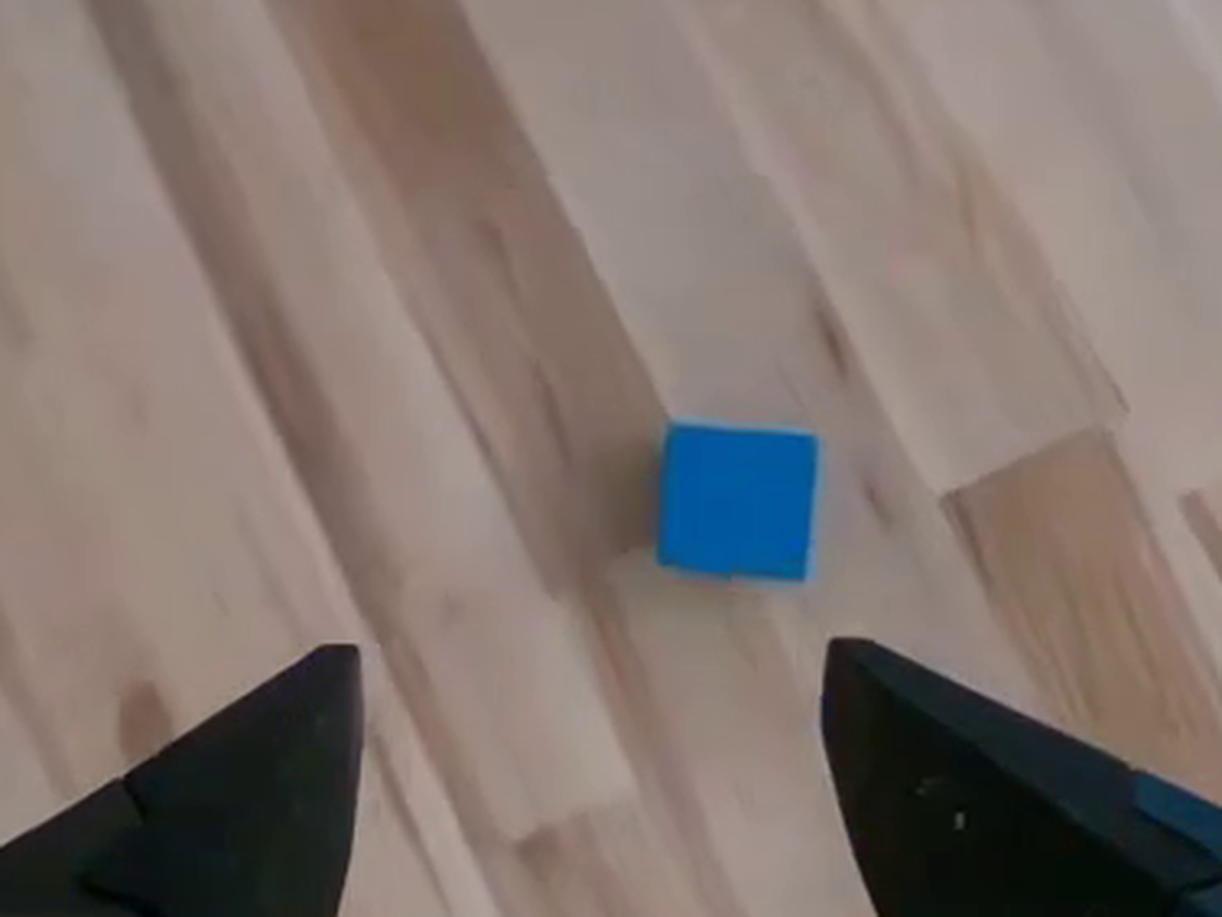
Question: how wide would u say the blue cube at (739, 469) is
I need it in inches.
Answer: 1.2 inches

